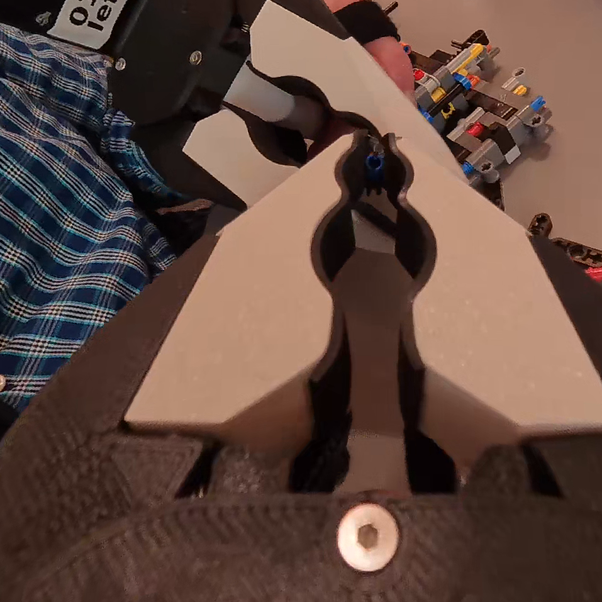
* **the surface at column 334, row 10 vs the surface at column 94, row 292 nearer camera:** the surface at column 334, row 10
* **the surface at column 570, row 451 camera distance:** 62 mm
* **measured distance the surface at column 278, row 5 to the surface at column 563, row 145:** 142 mm
